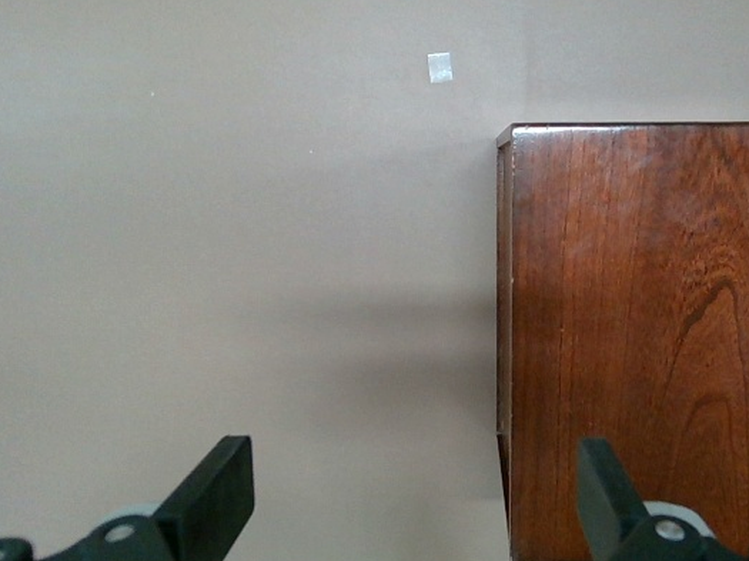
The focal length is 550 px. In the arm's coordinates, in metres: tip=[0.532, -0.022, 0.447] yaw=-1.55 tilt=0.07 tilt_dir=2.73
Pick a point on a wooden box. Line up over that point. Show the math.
Wooden box: pixel (685, 336)
Where the gripper would land: (454, 234)
Gap right in the picture ≈ 0.176 m
Gap up in the picture ≈ -0.050 m
Picture right, in the arm's axes = (cos(yaw), sin(yaw)) = (cos(-1.55), sin(-1.55)) = (0.021, -1.000)
Picture up, in the arm's axes = (-sin(yaw), cos(yaw)) = (1.000, 0.021)
Move = gap right * picture right + gap up * picture up = 0.176 * (0.021, -1.000) + (-0.050) * (1.000, 0.021) = (-0.046, -0.177) m
New position = tip + move = (0.532, -0.022) + (-0.046, -0.177) = (0.486, -0.199) m
Length of the move = sqrt((-0.046)^2 + (-0.177)^2) = 0.183 m
Lined up already (within 0.02 m)? 0.183 >= 0.02, so no
